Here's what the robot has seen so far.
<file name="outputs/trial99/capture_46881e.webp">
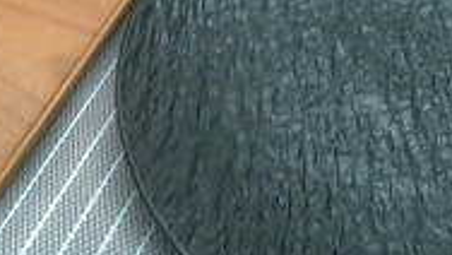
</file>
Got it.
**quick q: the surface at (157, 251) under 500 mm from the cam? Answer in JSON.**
{"answer": true}

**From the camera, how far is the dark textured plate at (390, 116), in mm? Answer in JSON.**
{"answer_mm": 215}

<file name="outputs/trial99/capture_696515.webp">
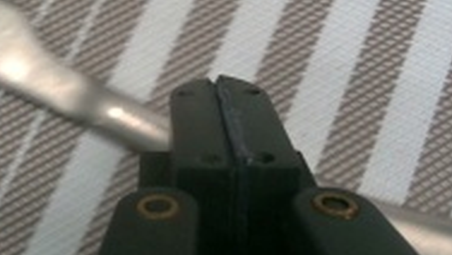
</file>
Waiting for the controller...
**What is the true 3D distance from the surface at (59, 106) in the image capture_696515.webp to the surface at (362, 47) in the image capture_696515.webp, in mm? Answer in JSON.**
{"answer_mm": 80}

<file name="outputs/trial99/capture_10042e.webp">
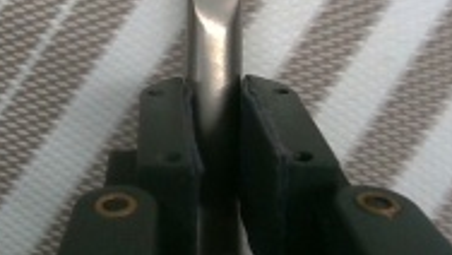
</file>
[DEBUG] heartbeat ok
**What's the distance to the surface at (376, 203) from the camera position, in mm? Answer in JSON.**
{"answer_mm": 72}

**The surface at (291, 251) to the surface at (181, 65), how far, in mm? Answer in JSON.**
{"answer_mm": 44}

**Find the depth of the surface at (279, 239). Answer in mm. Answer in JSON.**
{"answer_mm": 75}

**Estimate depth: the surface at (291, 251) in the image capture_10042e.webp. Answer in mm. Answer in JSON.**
{"answer_mm": 75}

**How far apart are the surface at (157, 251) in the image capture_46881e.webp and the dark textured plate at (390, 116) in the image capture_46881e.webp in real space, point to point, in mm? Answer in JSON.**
{"answer_mm": 105}

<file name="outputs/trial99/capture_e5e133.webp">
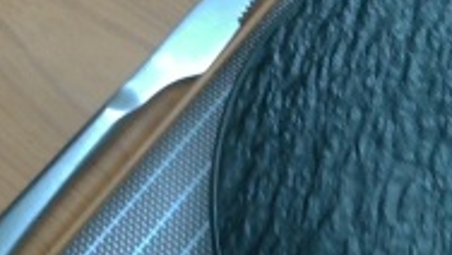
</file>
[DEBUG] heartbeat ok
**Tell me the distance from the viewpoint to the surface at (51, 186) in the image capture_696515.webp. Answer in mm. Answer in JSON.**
{"answer_mm": 126}

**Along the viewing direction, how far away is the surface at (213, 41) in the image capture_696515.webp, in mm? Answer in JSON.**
{"answer_mm": 136}

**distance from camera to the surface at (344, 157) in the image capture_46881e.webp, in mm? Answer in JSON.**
{"answer_mm": 206}

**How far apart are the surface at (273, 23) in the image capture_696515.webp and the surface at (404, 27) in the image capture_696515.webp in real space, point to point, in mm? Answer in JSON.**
{"answer_mm": 35}

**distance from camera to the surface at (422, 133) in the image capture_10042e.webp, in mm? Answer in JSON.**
{"answer_mm": 118}

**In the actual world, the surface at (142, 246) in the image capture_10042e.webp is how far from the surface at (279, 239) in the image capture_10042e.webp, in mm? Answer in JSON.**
{"answer_mm": 22}

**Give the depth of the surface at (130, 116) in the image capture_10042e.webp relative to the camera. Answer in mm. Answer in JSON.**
{"answer_mm": 112}

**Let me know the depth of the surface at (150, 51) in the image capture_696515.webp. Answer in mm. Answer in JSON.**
{"answer_mm": 134}

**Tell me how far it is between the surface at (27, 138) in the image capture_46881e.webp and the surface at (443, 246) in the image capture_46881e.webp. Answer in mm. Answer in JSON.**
{"answer_mm": 155}

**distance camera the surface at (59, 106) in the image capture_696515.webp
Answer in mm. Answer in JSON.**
{"answer_mm": 129}

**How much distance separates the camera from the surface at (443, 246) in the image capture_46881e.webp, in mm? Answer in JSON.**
{"answer_mm": 192}

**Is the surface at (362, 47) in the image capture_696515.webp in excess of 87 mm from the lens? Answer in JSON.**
{"answer": true}

